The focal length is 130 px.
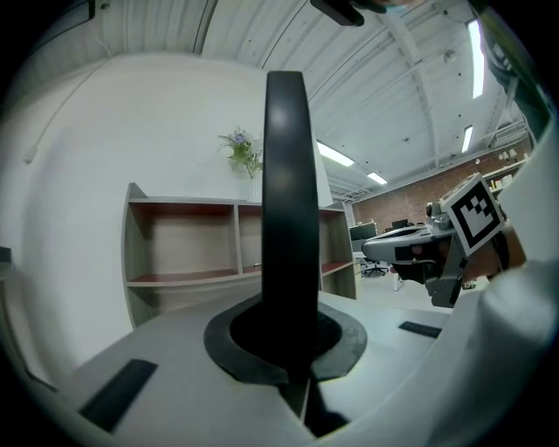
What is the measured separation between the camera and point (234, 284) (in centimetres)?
50.5

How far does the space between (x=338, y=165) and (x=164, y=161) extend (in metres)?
3.837

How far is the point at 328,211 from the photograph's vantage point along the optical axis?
70.2 centimetres

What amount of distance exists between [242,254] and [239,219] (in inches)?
6.23

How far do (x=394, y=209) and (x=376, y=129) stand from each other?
409.3 cm

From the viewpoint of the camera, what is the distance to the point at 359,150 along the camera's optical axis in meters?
2.774

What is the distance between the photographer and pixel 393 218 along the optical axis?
461.2 cm

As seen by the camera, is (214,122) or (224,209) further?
(214,122)

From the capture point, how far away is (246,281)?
532mm

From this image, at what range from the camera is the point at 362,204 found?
228.22 inches

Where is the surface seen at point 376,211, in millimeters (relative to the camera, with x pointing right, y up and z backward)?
(4433, 508, -5222)

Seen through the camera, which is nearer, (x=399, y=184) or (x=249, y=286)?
(x=249, y=286)

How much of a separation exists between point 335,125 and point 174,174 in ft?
8.790

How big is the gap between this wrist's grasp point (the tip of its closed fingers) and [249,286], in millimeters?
505

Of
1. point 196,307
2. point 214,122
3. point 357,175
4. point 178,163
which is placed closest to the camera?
point 196,307

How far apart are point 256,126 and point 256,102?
0.301 metres

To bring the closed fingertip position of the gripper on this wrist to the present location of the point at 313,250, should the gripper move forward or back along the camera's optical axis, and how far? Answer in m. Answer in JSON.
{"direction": "back", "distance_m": 0.054}

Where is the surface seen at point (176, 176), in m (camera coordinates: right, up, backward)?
(-0.452, 0.203, -0.477)

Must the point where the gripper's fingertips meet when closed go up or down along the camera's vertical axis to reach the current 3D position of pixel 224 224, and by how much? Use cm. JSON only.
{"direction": "up", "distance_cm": 4.5}

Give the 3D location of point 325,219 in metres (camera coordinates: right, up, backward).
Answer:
(0.291, 0.021, -0.815)

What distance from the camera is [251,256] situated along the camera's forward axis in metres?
0.582

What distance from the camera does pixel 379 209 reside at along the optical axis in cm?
512.9

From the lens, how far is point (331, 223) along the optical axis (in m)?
0.781

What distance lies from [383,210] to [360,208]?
3.735 feet

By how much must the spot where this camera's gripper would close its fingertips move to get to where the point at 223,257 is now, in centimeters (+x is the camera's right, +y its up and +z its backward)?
(-24.5, -9.4, -40.9)

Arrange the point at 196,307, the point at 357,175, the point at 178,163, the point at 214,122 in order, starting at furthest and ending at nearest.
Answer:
the point at 357,175, the point at 214,122, the point at 178,163, the point at 196,307

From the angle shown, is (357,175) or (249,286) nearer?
(249,286)
